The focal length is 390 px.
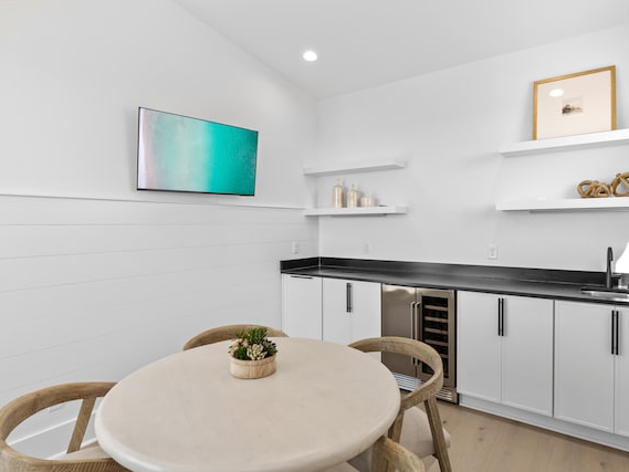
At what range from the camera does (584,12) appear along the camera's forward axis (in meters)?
2.52

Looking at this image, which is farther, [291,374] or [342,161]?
[342,161]

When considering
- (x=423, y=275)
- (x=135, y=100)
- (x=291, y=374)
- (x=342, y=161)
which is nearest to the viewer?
(x=291, y=374)

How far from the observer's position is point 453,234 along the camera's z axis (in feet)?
11.0

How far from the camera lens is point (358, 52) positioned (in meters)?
3.25

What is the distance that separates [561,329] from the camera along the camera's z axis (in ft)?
7.89

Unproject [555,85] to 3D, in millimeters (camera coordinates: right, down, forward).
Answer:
(1784, -1112, 2848)

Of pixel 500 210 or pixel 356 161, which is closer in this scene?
pixel 500 210

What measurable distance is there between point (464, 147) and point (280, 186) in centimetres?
170

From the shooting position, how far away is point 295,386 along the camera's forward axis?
140 cm

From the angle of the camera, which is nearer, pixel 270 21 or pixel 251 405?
pixel 251 405

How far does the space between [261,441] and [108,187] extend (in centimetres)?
204

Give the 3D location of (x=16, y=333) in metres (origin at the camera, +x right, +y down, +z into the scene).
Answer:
(-1.58, 0.52, 2.12)

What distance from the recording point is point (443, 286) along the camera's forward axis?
2.84 m

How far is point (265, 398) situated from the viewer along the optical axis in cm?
131

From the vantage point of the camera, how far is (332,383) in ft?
4.65

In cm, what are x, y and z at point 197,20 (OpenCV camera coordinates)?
(-89, -165, 302)

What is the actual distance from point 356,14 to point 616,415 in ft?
10.0

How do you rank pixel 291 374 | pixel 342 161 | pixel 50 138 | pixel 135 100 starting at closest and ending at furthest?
pixel 291 374
pixel 50 138
pixel 135 100
pixel 342 161

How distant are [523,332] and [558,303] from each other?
11.6 inches

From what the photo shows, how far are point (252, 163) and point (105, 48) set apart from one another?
1.28 metres

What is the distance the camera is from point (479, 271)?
3.21 m

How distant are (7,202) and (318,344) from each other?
1771 mm
